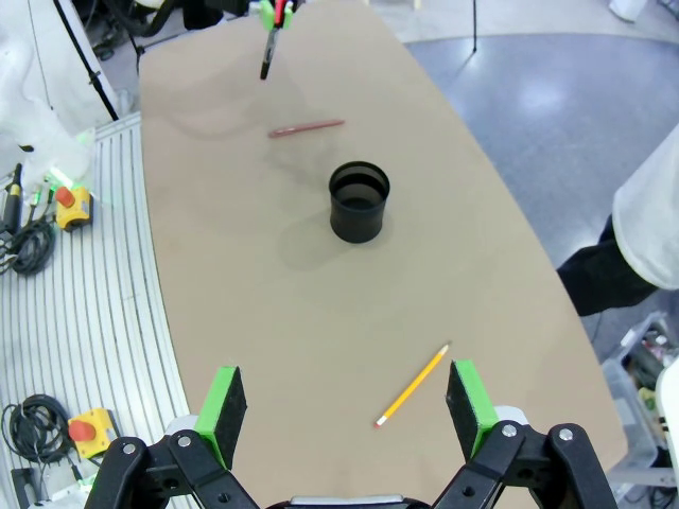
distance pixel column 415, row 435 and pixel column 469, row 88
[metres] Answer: 2.126 metres
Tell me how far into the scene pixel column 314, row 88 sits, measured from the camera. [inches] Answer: 28.4 inches.
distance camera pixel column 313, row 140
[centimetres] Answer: It's 66.7 centimetres away.
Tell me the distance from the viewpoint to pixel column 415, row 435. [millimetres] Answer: About 479 millimetres from the camera.
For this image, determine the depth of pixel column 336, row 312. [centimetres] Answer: 54.6 centimetres, roughly.
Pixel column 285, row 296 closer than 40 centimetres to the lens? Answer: No.
